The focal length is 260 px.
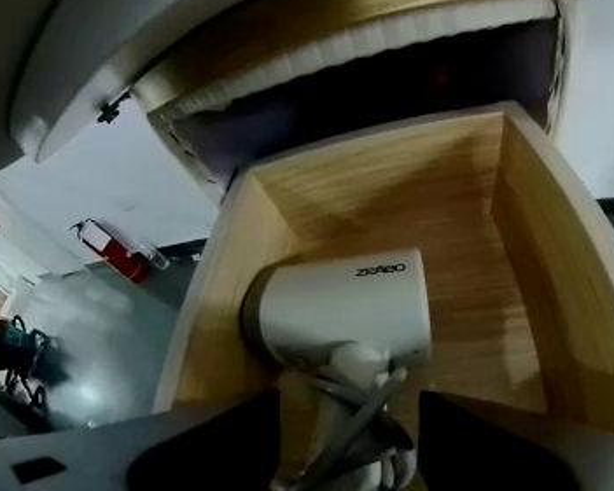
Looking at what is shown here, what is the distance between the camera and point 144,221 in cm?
118.8

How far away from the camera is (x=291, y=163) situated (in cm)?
19.2

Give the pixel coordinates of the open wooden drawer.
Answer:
(562, 276)

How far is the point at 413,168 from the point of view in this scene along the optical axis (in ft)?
0.566

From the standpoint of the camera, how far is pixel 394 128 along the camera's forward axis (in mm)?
159

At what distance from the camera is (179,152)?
0.748 feet

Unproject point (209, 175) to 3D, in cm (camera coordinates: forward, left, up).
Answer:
(24.0, 9.1, 6.5)

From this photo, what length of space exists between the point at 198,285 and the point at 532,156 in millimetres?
198

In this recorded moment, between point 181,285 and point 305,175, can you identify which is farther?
point 181,285

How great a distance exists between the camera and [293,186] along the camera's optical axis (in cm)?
20.4

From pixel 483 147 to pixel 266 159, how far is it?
0.519 feet

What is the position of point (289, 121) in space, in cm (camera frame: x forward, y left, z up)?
(19.3, 1.5, 9.4)

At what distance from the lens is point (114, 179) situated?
3.321ft

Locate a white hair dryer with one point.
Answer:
[341, 310]

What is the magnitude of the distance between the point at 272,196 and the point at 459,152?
14.4 centimetres

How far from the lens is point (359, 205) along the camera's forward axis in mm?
203

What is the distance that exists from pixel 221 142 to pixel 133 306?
1.542 meters
